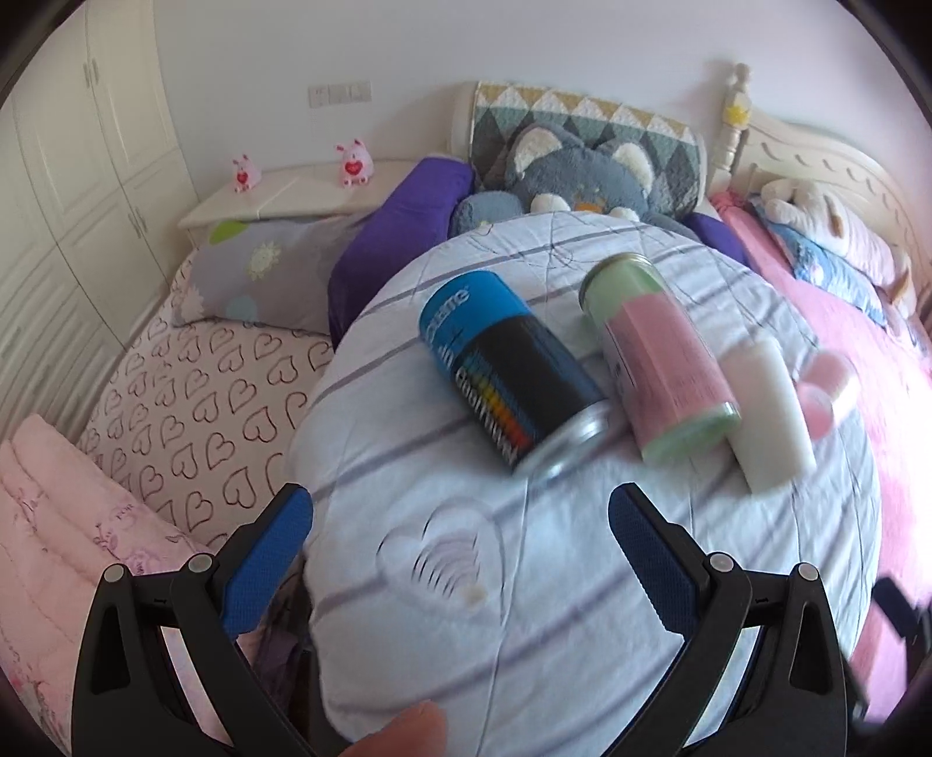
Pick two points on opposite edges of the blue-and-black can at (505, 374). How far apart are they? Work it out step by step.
Real size ≈ 5.8 cm
Edge pixels: (467, 403), (557, 337)
Apparent size = √((557 - 467)² + (403 - 337)²) = 112 px
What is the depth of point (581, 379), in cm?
16.6
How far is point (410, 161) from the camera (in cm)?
111.0
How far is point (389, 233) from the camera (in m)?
0.608
